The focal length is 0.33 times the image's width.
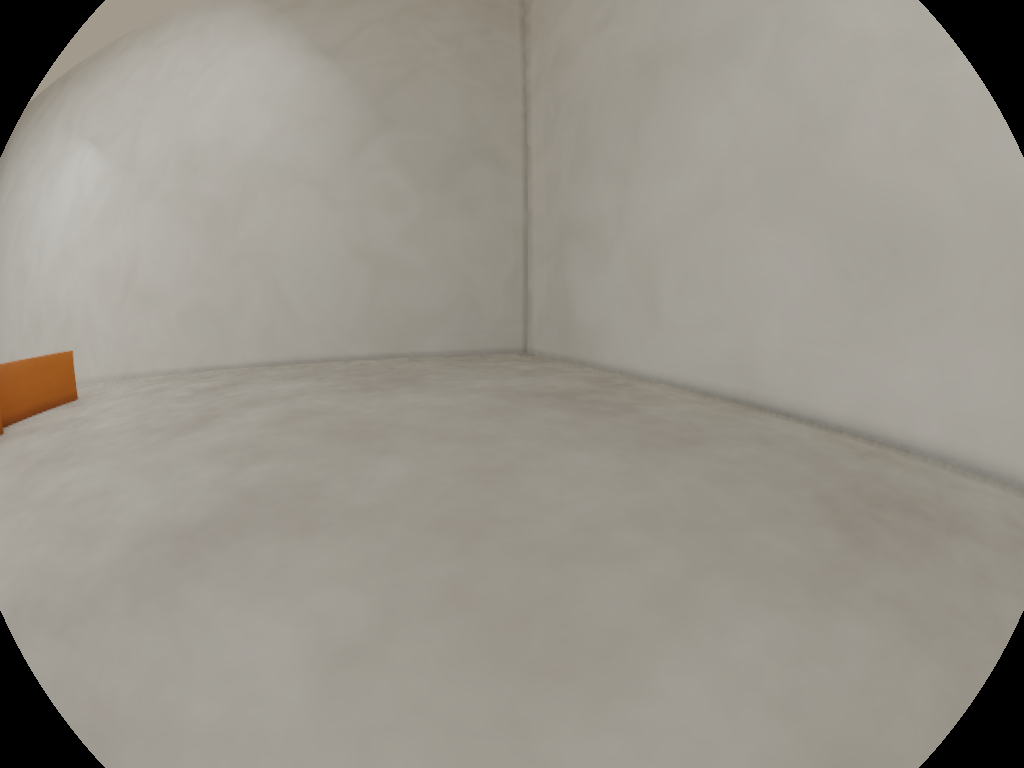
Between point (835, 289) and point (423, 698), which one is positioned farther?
point (835, 289)

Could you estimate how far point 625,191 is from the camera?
105.2cm

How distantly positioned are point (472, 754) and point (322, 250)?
1944 millimetres

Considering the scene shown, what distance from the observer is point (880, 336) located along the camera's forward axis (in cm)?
36.3

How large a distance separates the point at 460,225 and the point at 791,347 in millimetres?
1698

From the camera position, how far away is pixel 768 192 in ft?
1.810

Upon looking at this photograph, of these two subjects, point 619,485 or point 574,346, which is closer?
point 619,485

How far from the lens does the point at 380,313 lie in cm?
168.4

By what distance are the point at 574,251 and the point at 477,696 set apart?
154.6 centimetres

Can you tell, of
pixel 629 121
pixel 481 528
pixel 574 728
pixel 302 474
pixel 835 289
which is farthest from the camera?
pixel 629 121

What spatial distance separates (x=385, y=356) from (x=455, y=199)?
972 millimetres

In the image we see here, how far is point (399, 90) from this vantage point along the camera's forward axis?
1.432 metres

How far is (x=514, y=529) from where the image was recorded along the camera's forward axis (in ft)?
0.910

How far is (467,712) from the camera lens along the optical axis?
107 millimetres

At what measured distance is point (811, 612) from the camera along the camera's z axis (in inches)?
4.93

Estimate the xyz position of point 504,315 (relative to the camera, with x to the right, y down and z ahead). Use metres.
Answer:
(-0.044, -0.398, 1.931)

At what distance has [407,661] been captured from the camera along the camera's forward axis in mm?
135

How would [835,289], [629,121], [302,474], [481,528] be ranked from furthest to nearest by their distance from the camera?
[629,121], [835,289], [302,474], [481,528]

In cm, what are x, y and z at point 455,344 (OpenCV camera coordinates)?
(-31.6, -22.1, 185.9)

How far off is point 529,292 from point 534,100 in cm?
130.3

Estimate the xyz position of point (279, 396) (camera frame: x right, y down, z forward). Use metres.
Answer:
(-0.645, 0.035, 0.783)

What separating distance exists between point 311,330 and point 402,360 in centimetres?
54.5

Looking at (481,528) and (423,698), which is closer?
(423,698)
